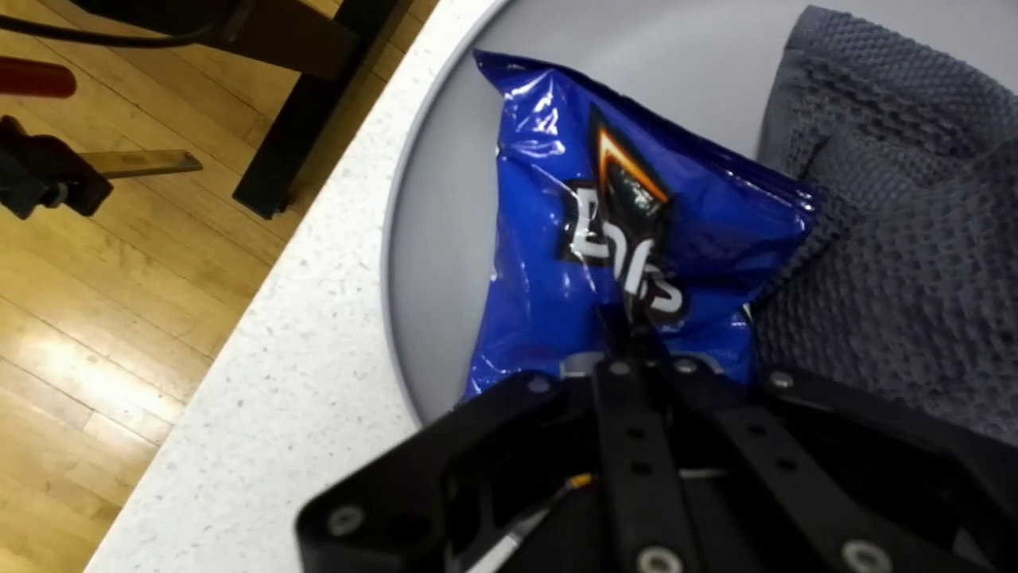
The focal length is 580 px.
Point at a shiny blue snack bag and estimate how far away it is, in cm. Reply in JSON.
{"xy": [648, 221], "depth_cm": 14.9}
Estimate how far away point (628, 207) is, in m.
0.151
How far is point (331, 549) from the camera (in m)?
0.078
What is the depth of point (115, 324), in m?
1.136
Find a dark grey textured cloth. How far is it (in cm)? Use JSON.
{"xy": [888, 307], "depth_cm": 15.7}
